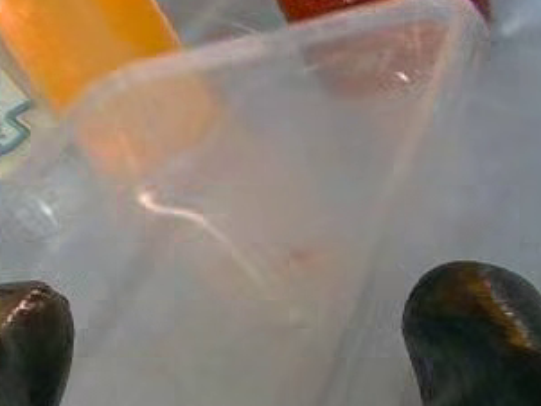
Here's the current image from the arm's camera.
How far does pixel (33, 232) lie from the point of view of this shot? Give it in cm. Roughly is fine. 24 centimetres.
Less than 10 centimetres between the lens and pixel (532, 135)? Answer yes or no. No.
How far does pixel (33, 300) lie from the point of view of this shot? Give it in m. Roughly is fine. 0.09 metres.
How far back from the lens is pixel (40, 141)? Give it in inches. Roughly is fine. 10 inches.
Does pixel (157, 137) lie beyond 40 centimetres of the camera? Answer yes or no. No.
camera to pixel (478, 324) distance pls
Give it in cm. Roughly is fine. 8 centimetres.
